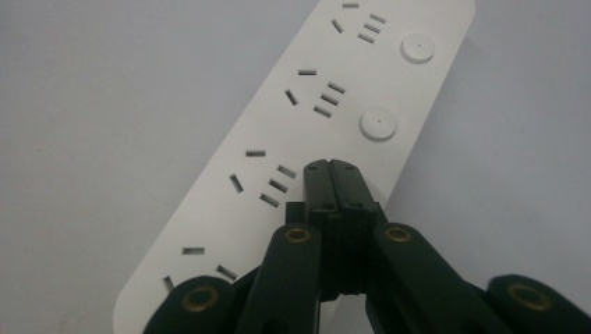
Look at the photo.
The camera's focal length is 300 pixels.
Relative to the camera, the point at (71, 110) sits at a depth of 155 mm.
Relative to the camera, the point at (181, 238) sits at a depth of 108 mm.
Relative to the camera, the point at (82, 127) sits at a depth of 152 mm.
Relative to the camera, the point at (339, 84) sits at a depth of 128 mm.
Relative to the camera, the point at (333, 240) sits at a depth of 71 mm.
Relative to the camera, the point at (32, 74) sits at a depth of 161 mm.
